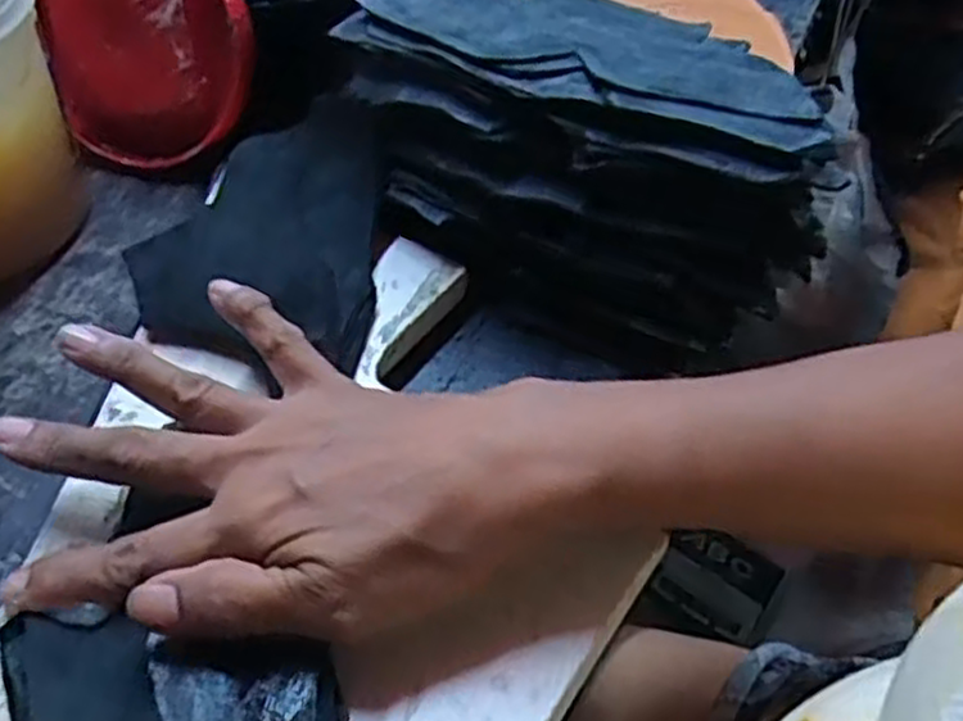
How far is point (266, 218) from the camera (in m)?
0.39
